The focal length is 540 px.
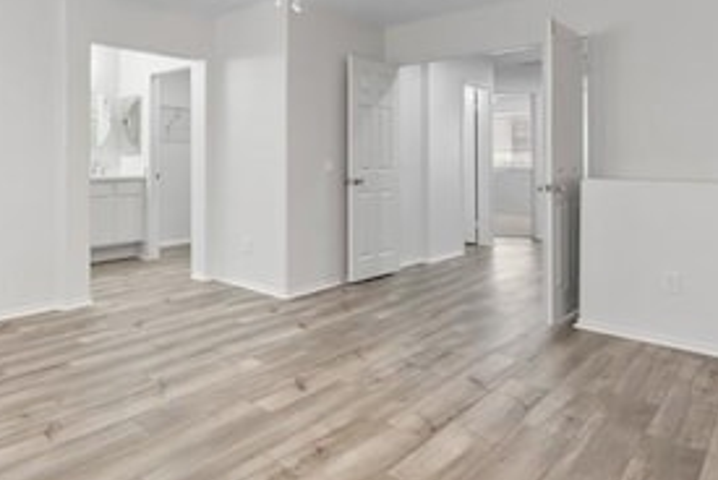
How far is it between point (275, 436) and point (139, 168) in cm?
452

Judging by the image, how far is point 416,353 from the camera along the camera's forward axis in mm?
3595

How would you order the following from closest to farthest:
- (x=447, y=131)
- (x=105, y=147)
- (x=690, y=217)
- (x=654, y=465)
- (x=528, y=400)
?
(x=654, y=465) → (x=528, y=400) → (x=690, y=217) → (x=105, y=147) → (x=447, y=131)

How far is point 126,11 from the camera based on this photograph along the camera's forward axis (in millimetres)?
3799

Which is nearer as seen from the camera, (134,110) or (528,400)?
(528,400)

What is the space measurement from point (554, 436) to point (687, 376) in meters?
1.34

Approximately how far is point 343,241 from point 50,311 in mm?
2659

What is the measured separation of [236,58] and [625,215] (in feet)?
10.2

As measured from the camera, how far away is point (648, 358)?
4019 mm

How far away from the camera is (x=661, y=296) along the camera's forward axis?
4358mm

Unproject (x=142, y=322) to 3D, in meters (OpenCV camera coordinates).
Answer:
(-1.57, 0.57, 3.60)

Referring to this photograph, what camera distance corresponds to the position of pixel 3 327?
3.19 m

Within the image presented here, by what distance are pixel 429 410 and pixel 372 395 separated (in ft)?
0.86

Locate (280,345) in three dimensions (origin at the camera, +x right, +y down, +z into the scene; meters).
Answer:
(-0.57, 0.63, 3.45)

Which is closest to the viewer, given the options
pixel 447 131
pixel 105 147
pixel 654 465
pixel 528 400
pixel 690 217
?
pixel 654 465

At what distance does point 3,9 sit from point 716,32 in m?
4.84

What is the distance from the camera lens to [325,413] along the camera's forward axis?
267cm

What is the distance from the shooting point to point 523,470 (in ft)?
8.02

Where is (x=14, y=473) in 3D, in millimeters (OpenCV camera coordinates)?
(-1288, 870, 1823)

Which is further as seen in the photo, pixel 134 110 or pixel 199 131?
pixel 134 110

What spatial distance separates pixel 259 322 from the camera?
3.85 metres

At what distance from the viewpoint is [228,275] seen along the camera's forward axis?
4.87 m

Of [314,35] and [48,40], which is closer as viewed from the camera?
[48,40]
